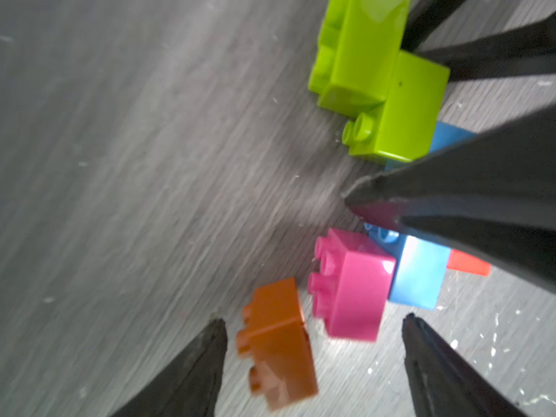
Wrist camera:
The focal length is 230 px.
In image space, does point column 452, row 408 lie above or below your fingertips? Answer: below
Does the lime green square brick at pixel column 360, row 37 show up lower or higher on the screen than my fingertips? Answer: higher
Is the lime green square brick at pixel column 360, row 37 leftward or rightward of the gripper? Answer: right
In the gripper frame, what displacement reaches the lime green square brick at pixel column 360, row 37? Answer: right 1.6 centimeters, then up 9.8 centimeters, then forward 2.6 centimeters
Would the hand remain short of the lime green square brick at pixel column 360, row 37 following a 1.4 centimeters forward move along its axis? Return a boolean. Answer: true
